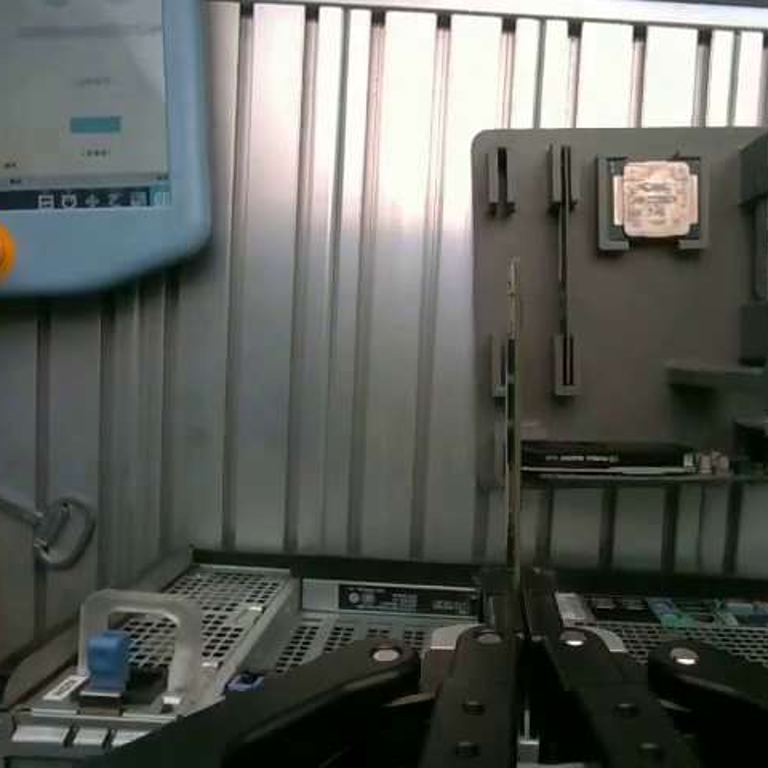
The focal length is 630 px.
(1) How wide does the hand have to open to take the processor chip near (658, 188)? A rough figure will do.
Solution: 0.05 m.
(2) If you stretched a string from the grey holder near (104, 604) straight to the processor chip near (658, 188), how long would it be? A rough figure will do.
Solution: 0.35 m.
